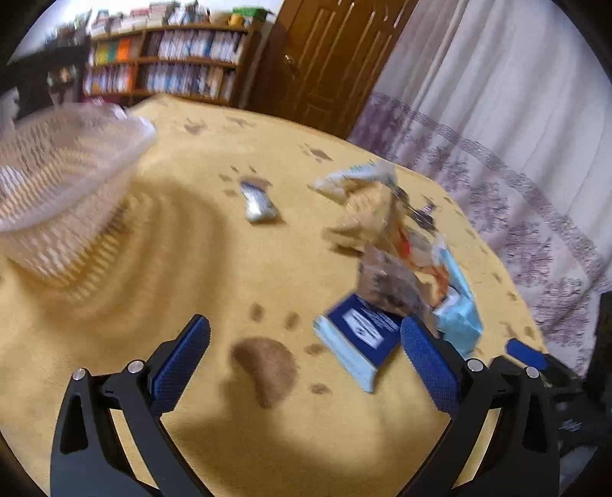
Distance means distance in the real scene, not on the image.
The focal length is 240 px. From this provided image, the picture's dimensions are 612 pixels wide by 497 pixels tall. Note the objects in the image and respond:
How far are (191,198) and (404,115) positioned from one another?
1321 millimetres

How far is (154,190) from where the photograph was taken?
0.606 feet

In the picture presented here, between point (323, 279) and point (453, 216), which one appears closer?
point (323, 279)

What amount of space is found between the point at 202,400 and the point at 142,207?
0.521 feet

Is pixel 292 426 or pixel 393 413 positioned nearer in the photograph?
pixel 292 426

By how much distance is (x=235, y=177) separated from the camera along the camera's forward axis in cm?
24.7

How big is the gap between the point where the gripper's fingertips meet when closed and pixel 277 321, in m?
0.03

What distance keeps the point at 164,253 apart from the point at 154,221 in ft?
0.12

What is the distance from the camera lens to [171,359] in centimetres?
7.1

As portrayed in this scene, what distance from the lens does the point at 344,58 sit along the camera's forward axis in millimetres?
1190

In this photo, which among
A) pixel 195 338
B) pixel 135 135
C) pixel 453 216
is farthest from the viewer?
pixel 453 216

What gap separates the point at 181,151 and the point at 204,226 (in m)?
0.14

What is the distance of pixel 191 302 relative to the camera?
13.3 cm

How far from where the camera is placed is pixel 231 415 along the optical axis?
0.10 meters

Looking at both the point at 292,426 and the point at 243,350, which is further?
the point at 243,350

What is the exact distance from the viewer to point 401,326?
109 mm

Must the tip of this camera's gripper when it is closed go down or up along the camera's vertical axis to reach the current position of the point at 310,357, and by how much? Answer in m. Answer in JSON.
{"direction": "down", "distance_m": 0.033}

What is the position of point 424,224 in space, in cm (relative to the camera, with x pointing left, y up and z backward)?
(-18.8, 4.1, -33.2)

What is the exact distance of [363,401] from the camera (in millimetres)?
125

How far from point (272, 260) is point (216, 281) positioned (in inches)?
1.93

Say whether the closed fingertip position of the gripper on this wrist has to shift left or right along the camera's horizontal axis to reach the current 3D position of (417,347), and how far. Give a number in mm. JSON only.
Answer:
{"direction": "right", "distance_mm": 51}

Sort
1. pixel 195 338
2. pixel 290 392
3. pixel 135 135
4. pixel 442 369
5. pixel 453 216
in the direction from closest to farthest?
pixel 442 369, pixel 195 338, pixel 290 392, pixel 135 135, pixel 453 216

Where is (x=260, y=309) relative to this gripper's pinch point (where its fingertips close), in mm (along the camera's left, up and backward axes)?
(28, -4, -20)

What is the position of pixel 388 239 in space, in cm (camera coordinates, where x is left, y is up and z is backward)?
(-7.9, 1.0, -21.0)

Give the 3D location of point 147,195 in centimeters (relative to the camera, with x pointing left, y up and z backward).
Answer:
(14.3, 5.1, -17.7)

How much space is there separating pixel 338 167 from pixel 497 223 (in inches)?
18.18

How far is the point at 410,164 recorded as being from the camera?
101.2 cm
